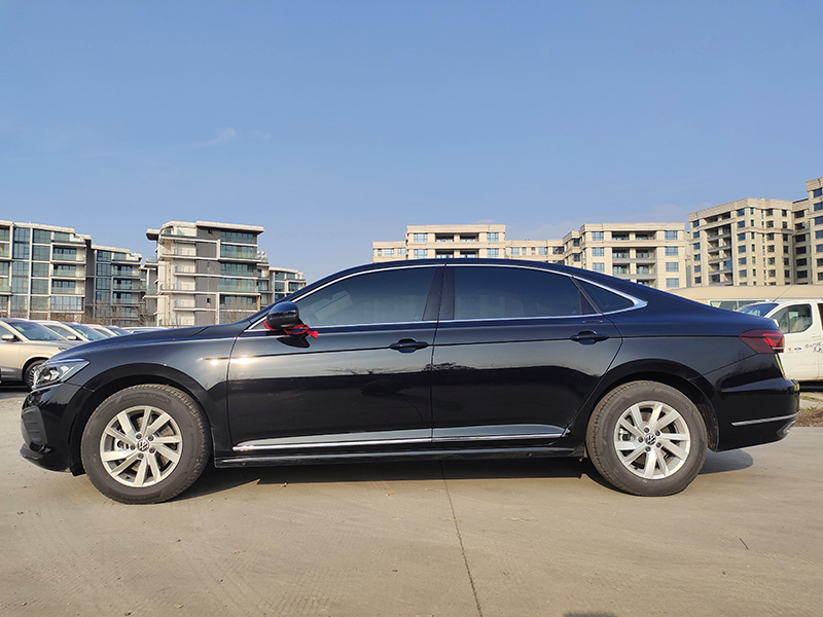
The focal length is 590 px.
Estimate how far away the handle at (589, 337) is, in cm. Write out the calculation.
Edge pixels: (570, 338), (608, 338)
Physical size: about 22.1 cm
Apparent size = 608 - 570 = 38 px
Depth = focal length * physical size / apparent size = 590 * 22.1 / 38 = 343.1 cm
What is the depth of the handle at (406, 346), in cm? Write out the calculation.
Edge pixels: (389, 345), (429, 345)
Physical size: about 22.5 cm
Apparent size = 429 - 389 = 40 px
Depth = focal length * physical size / apparent size = 590 * 22.5 / 40 = 331.9 cm
